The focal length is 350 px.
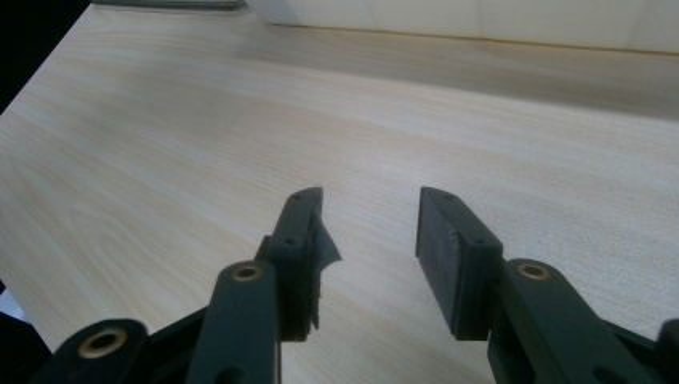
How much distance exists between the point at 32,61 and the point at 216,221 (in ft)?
1.31

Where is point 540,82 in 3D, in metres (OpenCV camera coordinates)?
(0.089, -0.048, 0.152)

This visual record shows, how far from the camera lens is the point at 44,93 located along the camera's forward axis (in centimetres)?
35.2

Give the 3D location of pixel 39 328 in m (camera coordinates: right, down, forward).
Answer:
(-0.186, 0.085, 0.215)

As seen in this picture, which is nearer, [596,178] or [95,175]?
[596,178]

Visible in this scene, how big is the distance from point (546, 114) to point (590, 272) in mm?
66

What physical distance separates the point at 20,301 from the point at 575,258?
12.67 inches

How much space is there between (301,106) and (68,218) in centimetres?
19.3

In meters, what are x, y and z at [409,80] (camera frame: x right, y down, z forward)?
(0.036, -0.058, 0.180)

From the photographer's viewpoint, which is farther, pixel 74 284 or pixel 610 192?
pixel 74 284

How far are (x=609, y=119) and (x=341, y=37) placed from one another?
5.74 inches

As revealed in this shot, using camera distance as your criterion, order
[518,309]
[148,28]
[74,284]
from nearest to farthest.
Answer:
[518,309]
[74,284]
[148,28]

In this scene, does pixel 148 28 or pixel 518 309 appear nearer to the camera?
pixel 518 309

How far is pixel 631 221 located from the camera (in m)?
0.12

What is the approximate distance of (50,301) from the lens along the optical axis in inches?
8.69

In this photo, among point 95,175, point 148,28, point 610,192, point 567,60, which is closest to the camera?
point 610,192

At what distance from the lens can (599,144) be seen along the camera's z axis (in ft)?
0.44

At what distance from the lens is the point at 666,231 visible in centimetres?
11.5

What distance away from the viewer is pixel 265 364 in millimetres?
48

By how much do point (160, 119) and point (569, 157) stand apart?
252 millimetres

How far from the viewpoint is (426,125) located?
0.543 ft

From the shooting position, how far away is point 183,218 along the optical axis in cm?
20.4

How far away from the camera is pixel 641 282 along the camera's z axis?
112 mm
